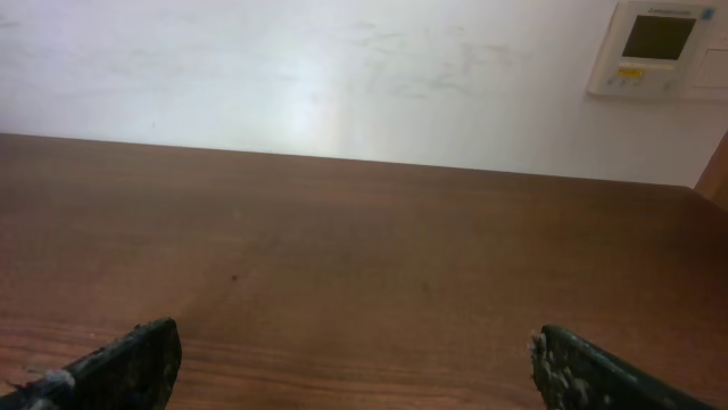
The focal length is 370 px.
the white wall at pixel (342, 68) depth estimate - 56.0 centimeters
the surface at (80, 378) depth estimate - 6.2 centimeters
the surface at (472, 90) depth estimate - 57.0 centimeters
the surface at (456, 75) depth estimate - 56.0 centimeters
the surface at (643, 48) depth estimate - 51.5 centimeters
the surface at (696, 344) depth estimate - 32.6 centimeters
